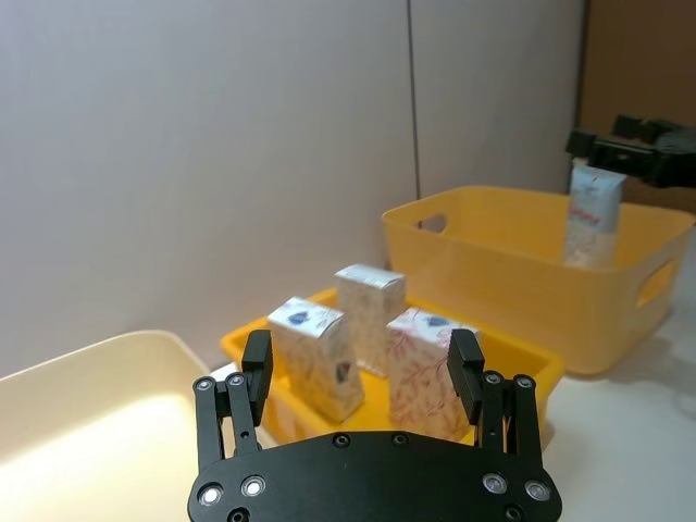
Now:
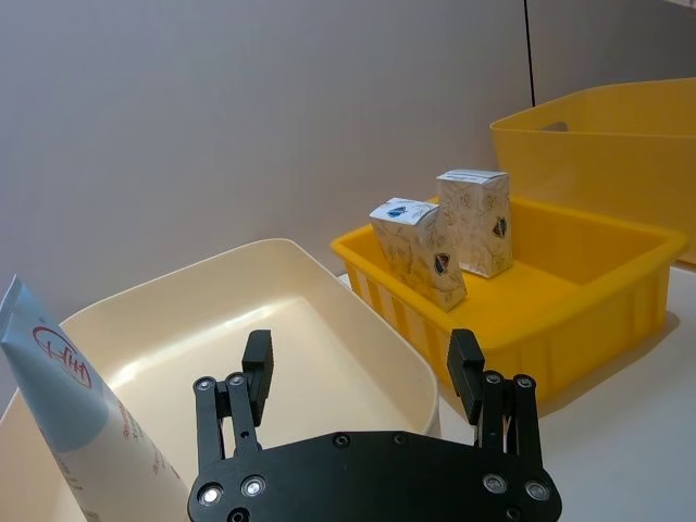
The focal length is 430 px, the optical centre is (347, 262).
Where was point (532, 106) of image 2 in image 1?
[416, 196]
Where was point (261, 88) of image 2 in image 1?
[148, 165]
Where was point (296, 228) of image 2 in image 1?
[178, 317]
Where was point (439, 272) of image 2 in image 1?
[340, 381]
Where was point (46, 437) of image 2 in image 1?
out of view
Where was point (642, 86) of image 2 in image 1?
[506, 192]
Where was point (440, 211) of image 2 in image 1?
[344, 320]
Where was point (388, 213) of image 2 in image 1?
[290, 319]
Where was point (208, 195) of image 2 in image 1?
[71, 281]
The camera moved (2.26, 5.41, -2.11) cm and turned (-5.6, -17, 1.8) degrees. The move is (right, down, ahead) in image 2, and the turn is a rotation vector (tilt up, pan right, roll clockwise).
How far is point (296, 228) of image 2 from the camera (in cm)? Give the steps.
Same point in image 1: (178, 317)
Lens distortion: small
Corrected for the turn = (178, 317) rotated by (5.6, 17, -1.8) degrees = (315, 275)
Disparity in y = 275 - 228 = 47 px
Pixels from centre = 275 - 262 = 13 px
Depth = (focal length * move down - pixels from centre * move ahead) / disparity = (430 * 5.41 - 13 * (-2.11)) / 47 = (2326.3 - (-27.43)) / 47 = 2353.73 / 47 = 50.1 cm
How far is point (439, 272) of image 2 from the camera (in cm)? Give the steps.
Same point in image 1: (340, 381)
Lens distortion: small
Corrected for the turn = (340, 381) rotated by (5.6, 17, -1.8) degrees = (473, 339)
Disparity in y = 339 - 272 = 67 px
Pixels from centre = 339 - 262 = 77 px
Depth = (focal length * move down - pixels from centre * move ahead) / disparity = (430 * 5.41 - 77 * (-2.11)) / 67 = (2326.3 - (-162.47)) / 67 = 2488.77 / 67 = 37.1 cm
